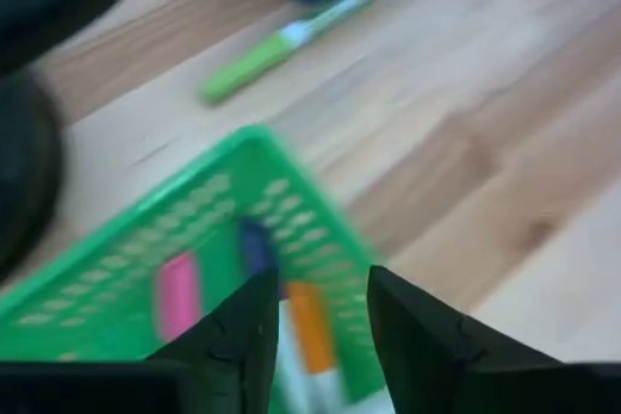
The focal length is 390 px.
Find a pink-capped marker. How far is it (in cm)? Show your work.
Location: (178, 280)
Endpoints: (155, 297), (199, 296)
Span in pixels = √((199 − 155)² + (297 − 296)²) = 44 px
Actual span ≈ 1.8 cm
Depth = focal length × actual span / span in pixels = 390 × 1.8 / 44 = 16.0 cm
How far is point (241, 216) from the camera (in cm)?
16.2
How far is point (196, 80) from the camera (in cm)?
17.7
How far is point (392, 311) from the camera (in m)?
0.086
